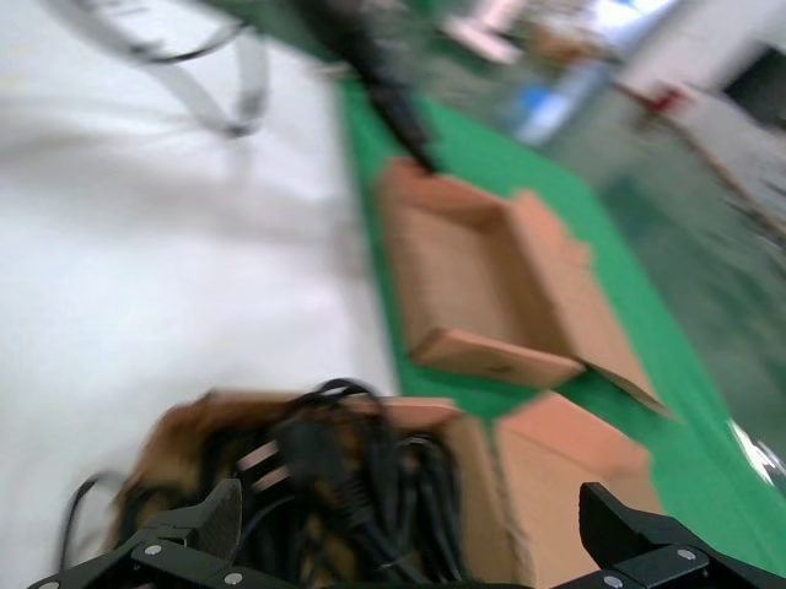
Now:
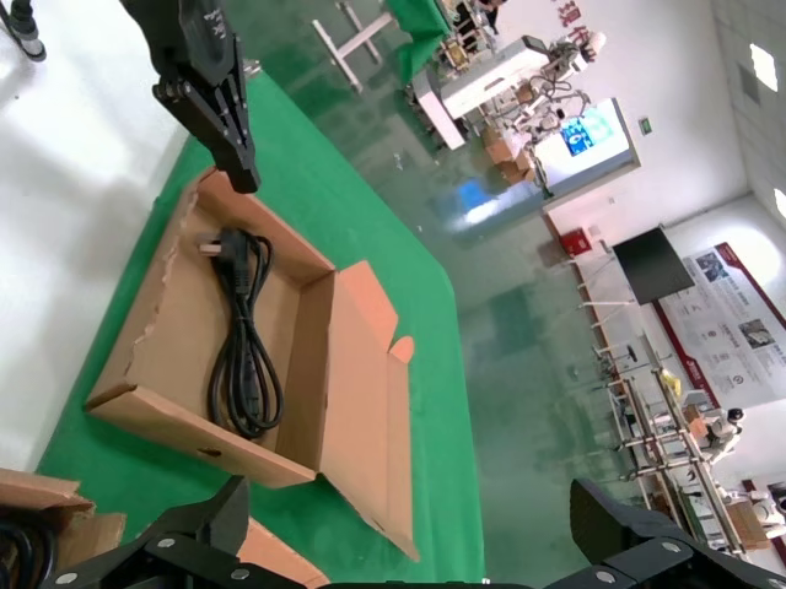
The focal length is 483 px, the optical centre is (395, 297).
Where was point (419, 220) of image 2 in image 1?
hidden
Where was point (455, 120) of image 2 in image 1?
[497, 34]
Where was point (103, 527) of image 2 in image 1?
[469, 426]
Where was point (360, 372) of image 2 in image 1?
[562, 281]
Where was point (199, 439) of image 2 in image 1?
[493, 358]
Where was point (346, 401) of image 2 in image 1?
[568, 305]
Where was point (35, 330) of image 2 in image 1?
[348, 319]
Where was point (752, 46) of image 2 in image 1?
out of view
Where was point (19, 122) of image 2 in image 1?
[258, 181]
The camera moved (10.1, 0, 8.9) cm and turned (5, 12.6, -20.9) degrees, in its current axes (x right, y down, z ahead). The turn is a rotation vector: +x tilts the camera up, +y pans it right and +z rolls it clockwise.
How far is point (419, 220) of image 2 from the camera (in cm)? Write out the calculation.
Match in image 1: hidden, so can't triangulate
Depth by eye ≈ 334.7 cm
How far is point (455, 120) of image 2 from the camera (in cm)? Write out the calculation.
Match in image 1: (497, 34)
Lens distortion: small
With the camera's turn undone = (497, 34) rotated by (-5, -12.6, 20.9) degrees = (462, 125)
Disparity in x = 462 - 455 = 7 px, too small to triangulate
Depth by eye ≈ 440.0 cm
